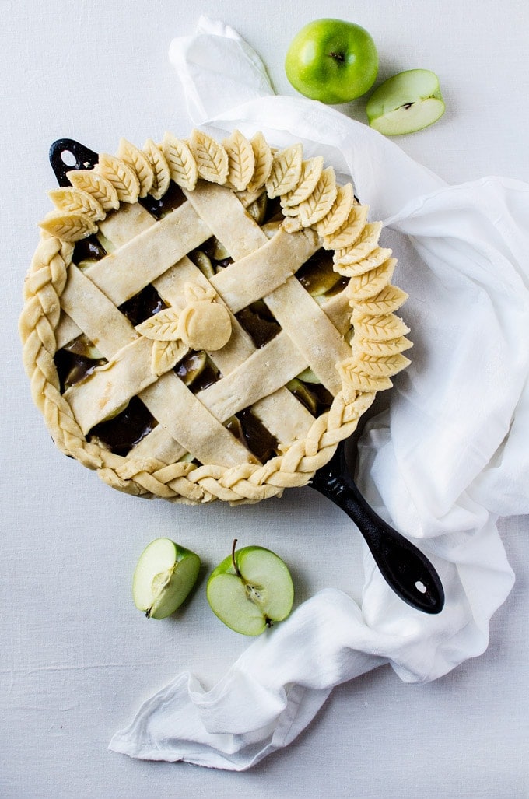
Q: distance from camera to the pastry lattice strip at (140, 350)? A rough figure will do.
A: 76 centimetres
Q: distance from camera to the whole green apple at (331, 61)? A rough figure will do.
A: 82 centimetres
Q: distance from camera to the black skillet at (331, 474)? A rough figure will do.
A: 80 centimetres
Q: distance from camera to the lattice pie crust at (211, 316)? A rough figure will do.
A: 75 centimetres
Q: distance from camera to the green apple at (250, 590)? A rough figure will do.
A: 84 centimetres
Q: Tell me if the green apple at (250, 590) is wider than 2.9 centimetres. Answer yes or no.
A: yes
